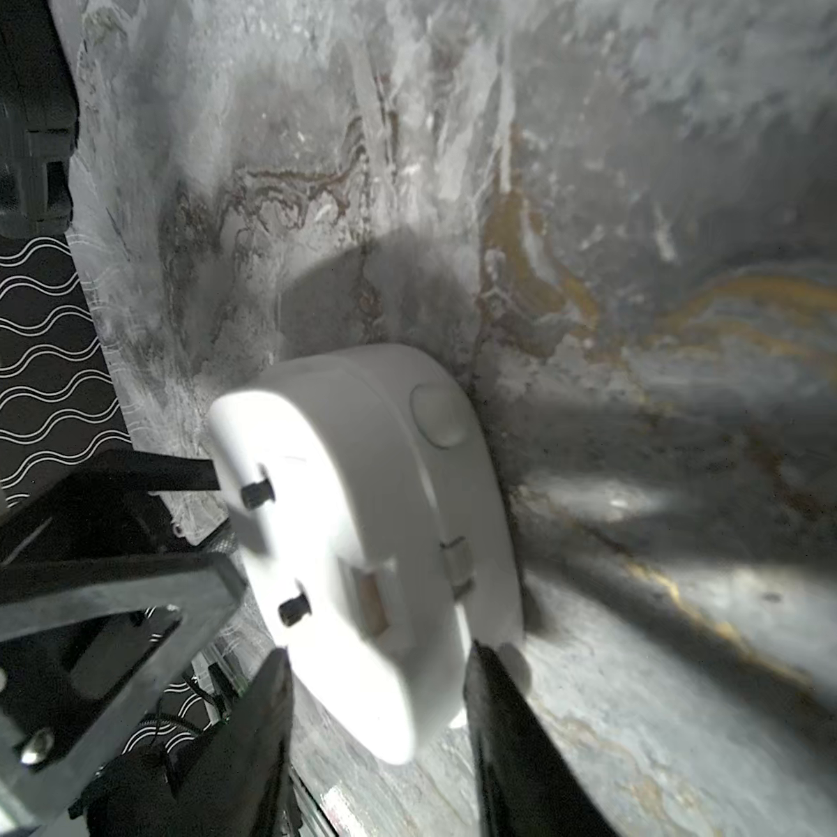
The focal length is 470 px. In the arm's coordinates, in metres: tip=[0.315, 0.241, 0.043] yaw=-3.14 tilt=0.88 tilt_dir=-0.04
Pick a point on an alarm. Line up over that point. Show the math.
Alarm: pixel (366, 544)
Where the gripper would land: (388, 676)
Offset right in the picture ≈ -0.009 m
Offset up in the picture ≈ 0.025 m
Picture right, in the arm's axes = (cos(yaw), sin(yaw)) = (cos(-3.14), sin(-3.14)) = (-1.000, -0.002)
Picture up, in the arm's axes = (-sin(yaw), cos(yaw)) = (0.002, -1.000)
Move = offset right * picture right + offset up * picture up = -0.009 * (-1.000, -0.002) + 0.025 * (0.002, -1.000) = (0.009, -0.025) m
Target = tip + move = (0.315, 0.241) + (0.009, -0.025) = (0.324, 0.216) m
Distance to move = sqrt(0.009^2 + (-0.025)^2) = 0.027 m
Lined up to begin with (within 0.02 m)? 0.027 >= 0.02, so no
